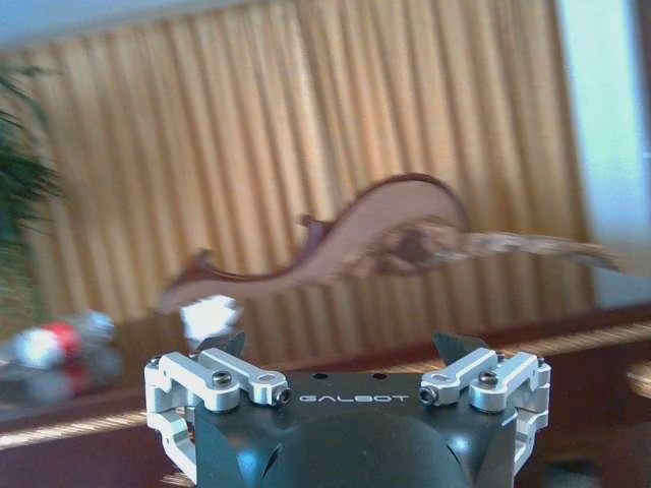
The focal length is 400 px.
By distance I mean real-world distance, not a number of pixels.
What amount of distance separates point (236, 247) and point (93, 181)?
3.393ft

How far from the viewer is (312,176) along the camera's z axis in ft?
8.33

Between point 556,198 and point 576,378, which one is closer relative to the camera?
point 576,378

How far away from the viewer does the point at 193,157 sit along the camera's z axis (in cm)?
257.1

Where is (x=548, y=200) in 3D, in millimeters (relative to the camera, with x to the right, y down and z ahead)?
(1483, -299, 2576)

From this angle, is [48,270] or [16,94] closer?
[16,94]

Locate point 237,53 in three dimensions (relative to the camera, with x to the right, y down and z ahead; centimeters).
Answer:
(-52.8, -122.5, 250.5)

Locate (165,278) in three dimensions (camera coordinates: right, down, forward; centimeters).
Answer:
(-103.4, 20.9, 263.8)

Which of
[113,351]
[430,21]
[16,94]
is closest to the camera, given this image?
[113,351]

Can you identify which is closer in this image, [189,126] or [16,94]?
[16,94]

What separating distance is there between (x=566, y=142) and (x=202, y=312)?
267.2 centimetres

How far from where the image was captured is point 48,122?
2541 millimetres

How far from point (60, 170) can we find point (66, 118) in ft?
1.11

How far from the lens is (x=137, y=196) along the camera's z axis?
2.60 meters

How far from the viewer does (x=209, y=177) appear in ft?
8.47

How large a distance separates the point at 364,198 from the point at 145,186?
1486 millimetres

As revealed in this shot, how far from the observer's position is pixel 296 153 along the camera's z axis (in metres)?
2.54

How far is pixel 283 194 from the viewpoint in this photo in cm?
257.4

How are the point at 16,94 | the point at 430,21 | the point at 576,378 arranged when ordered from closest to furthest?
the point at 576,378 < the point at 16,94 < the point at 430,21

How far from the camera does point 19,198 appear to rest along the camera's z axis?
2021 millimetres

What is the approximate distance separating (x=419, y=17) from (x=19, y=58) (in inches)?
100.96

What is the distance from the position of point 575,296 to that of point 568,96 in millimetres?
2534

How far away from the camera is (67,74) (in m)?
2.53
